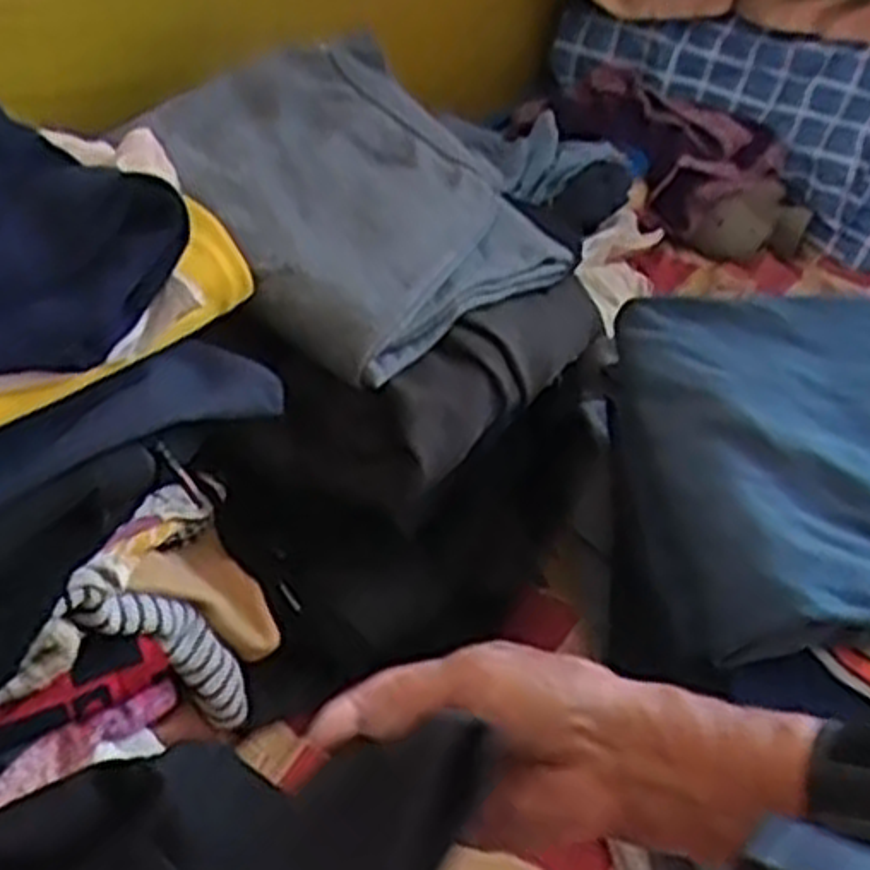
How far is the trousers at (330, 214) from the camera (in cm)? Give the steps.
Edge pixels: (238, 68), (421, 357)
True size ~ 22.1 cm
Size in the image = sqrt((421 - 238)**2 + (357 - 68)**2) = 342 px
Focal length ~ 1190 px
Depth = focal length * true size / size in the image = 1190 * 22.1 / 342 = 76.9 cm
